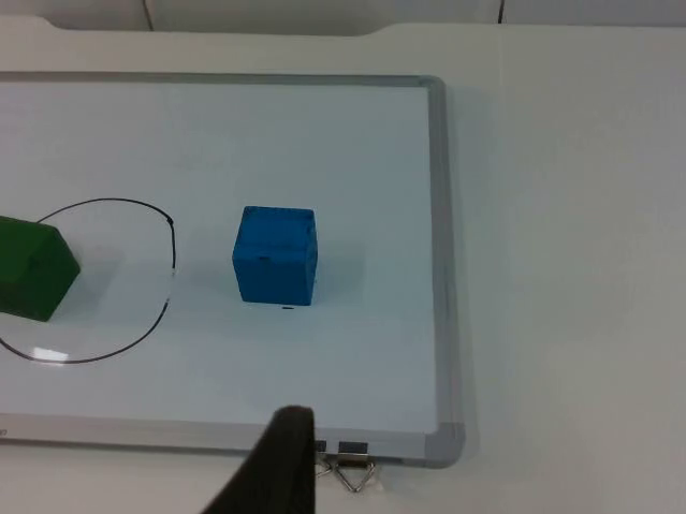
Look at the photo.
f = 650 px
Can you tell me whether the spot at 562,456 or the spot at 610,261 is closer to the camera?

the spot at 562,456

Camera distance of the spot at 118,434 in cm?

around 40.6 centimeters

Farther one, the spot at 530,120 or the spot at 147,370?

the spot at 530,120

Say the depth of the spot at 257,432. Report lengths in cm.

around 40.1 centimeters

